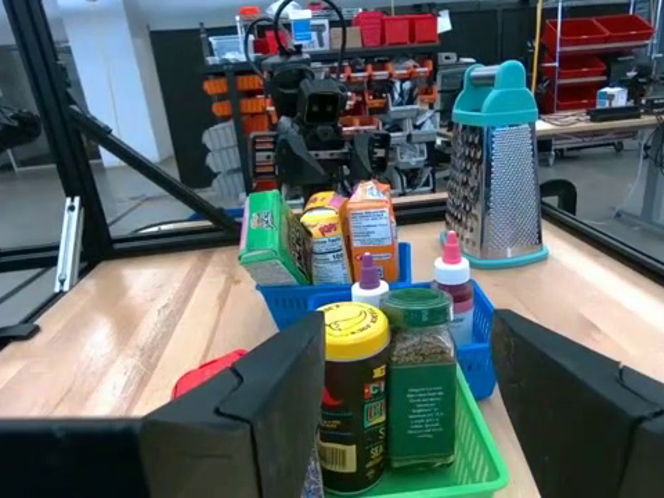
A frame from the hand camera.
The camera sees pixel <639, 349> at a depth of 36.7 cm.
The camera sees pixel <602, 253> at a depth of 56.0 cm.
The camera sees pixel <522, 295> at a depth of 48.1 cm.
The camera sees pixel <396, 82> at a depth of 222.8 cm.
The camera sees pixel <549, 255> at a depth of 57.5 cm.
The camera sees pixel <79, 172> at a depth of 69.2 cm.
